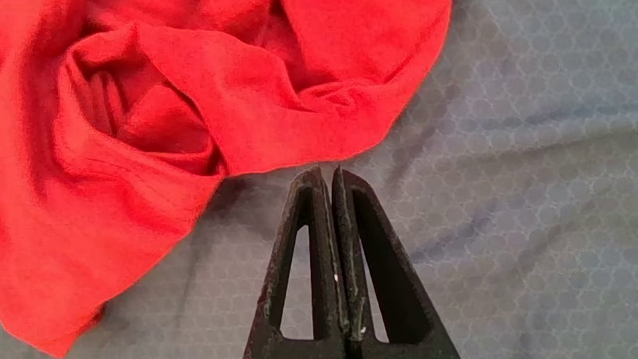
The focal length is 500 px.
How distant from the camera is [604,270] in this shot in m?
0.20

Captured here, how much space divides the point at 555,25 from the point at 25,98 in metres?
0.21

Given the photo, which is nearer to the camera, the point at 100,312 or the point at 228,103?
the point at 228,103

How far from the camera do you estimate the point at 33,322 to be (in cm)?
20.6

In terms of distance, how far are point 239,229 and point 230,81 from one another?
2.99 inches

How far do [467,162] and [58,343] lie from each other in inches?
7.65

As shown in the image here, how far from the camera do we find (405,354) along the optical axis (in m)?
0.08

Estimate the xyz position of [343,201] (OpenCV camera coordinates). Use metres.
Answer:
(0.005, 0.005, 0.111)

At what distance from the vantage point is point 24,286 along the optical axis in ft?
0.66

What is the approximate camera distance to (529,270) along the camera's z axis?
0.20m

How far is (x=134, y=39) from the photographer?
0.20 meters

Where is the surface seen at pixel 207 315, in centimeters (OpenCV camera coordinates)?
(-5.1, 6.1, 22.4)

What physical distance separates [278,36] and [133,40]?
61 millimetres

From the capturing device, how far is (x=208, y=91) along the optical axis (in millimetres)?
168

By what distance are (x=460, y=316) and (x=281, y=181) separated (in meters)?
0.09

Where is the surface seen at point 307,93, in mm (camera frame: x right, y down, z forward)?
(-4, -31, 179)

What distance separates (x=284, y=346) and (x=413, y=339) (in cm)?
2.3

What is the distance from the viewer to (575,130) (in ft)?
0.62

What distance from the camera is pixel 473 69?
0.20 metres
